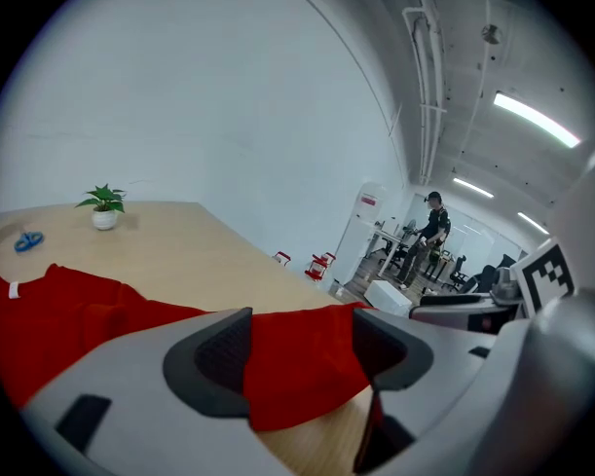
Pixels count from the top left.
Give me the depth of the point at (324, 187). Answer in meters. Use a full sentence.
In camera coordinates, the point at (324, 187) has a depth of 1.118 meters.
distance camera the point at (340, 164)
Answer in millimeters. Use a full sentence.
The point at (340, 164) appears at a camera distance of 1126 millimeters.
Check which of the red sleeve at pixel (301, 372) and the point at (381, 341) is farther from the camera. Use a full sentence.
Between the red sleeve at pixel (301, 372) and the point at (381, 341), the more distant from the lens is the red sleeve at pixel (301, 372).
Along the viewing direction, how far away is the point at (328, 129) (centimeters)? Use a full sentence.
From the viewpoint of this photo, the point at (328, 129) is 87.4 centimeters away.
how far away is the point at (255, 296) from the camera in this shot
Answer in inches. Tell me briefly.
The point at (255, 296) is at a depth of 8.6 inches.
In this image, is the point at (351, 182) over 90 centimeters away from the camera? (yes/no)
Yes
